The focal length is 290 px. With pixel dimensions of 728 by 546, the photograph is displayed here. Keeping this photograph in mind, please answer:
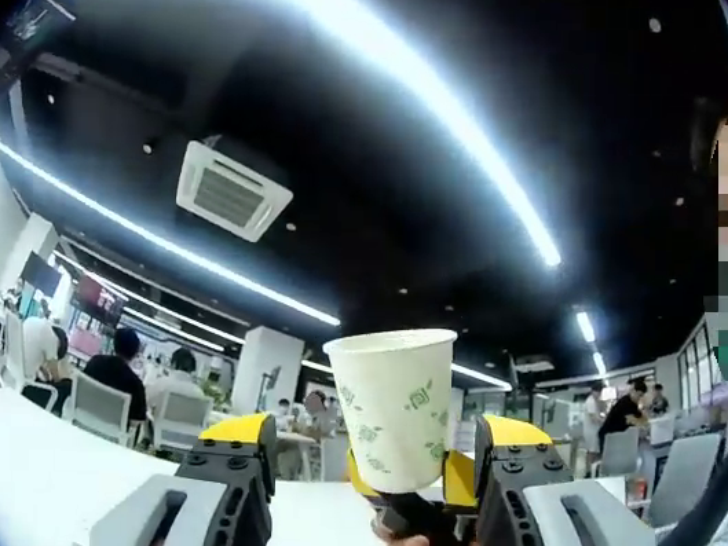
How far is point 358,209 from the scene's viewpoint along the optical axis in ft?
8.00

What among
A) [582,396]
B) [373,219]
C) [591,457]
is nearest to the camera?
[373,219]

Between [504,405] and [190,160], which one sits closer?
[190,160]

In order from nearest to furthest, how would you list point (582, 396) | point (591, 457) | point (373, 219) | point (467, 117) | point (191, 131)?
1. point (467, 117)
2. point (191, 131)
3. point (373, 219)
4. point (591, 457)
5. point (582, 396)

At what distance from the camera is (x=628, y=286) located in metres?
2.50

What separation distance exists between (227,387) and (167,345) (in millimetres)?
1506

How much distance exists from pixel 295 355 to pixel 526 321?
387.9cm

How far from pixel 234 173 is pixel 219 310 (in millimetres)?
3800

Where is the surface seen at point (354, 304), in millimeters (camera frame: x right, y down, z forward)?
(-133, 428, 3945)

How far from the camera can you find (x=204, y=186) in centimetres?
215.7

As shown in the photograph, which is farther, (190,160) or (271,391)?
(271,391)

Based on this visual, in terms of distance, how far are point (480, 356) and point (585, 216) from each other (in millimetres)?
3574

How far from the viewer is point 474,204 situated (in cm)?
216.8

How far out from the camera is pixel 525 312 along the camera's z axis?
343.0 centimetres

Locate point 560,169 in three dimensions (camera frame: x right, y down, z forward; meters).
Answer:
(1.408, -0.773, 1.670)

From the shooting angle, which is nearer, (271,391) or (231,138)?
(231,138)

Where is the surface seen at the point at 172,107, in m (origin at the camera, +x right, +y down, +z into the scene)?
(-1.480, -1.275, 1.611)

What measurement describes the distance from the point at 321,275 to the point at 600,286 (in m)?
3.41

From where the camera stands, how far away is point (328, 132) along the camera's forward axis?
5.970 feet

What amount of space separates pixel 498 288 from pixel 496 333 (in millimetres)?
1297

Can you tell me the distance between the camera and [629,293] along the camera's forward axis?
2.59 m

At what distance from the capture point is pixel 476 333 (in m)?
4.15

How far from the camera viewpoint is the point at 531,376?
16.215 ft
